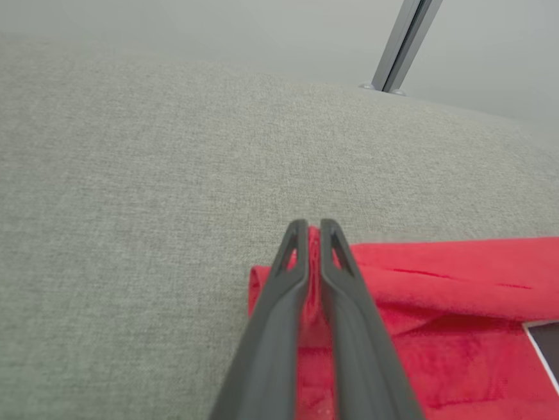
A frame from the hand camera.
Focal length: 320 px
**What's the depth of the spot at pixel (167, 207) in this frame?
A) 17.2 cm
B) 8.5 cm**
A) 17.2 cm

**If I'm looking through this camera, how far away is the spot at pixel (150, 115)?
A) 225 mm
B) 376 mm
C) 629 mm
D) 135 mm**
A) 225 mm

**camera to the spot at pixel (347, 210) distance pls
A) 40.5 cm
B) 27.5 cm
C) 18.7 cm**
C) 18.7 cm

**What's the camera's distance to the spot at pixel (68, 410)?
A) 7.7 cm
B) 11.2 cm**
B) 11.2 cm

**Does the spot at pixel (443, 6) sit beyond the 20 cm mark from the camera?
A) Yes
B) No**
A) Yes

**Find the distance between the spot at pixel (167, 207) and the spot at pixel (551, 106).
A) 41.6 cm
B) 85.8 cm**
B) 85.8 cm

